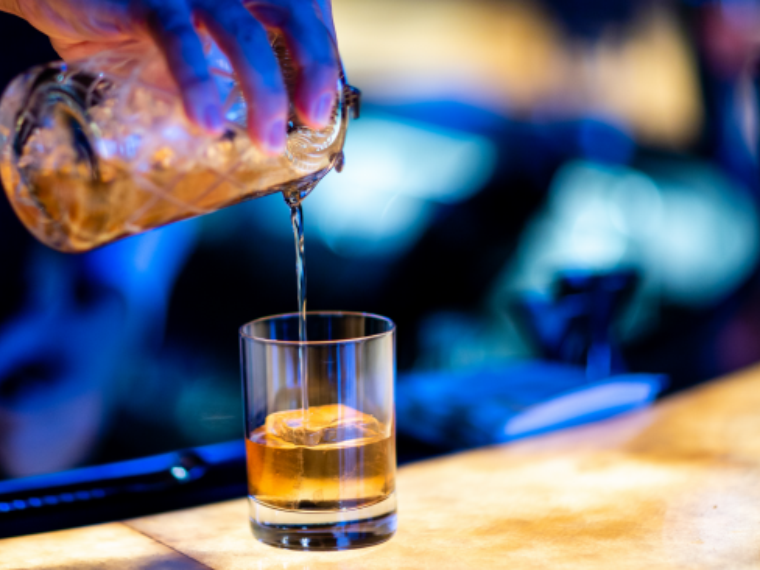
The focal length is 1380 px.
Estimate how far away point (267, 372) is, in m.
0.650
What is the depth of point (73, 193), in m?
0.580
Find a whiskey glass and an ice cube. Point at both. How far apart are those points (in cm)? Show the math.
Whiskey glass: pixel (321, 439), depth ≈ 63.6 cm
Ice cube: pixel (323, 425), depth ≈ 64.0 cm
Difference across the image ≈ 0.6 cm
Depth difference = 64.0 - 63.6 = 0.4 cm
Total distance = sqrt(difference across the image^2 + depth difference^2) = sqrt(0.6^2 + 0.4^2) = 0.7 cm
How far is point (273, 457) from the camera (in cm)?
64.2
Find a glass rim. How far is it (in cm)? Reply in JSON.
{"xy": [318, 343], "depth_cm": 63.2}
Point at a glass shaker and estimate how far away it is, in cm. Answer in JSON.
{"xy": [142, 147], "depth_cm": 57.2}
